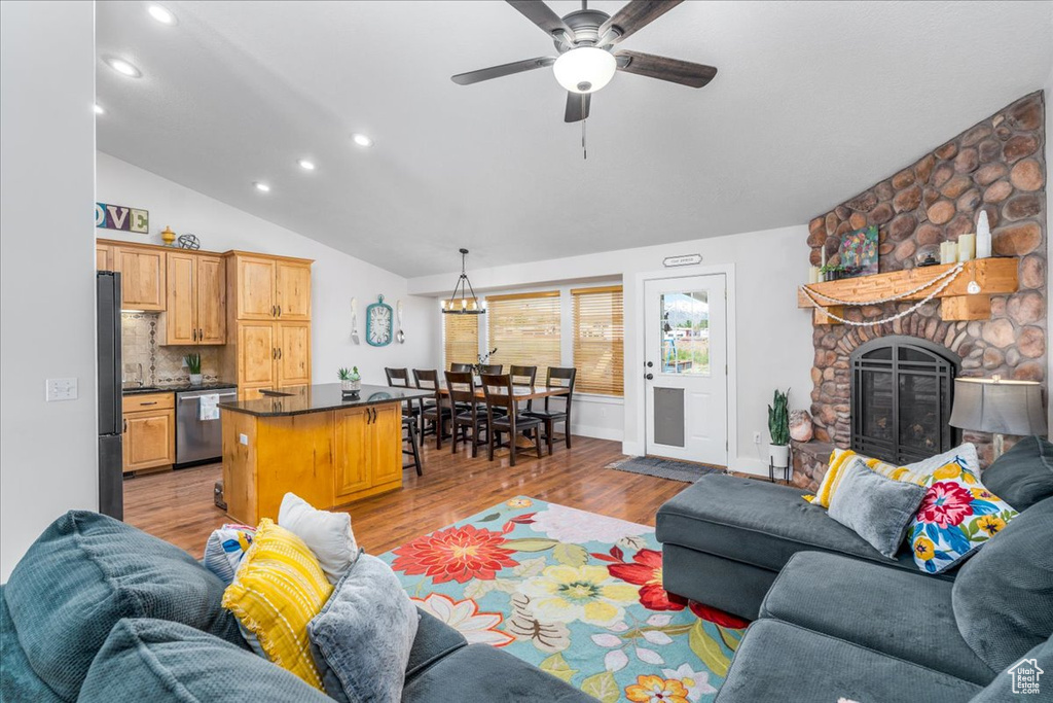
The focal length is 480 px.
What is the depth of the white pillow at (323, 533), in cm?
140.3
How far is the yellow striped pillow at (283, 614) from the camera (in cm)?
106.3
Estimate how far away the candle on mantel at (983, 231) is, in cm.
276.0
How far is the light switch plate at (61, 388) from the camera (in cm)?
242.8
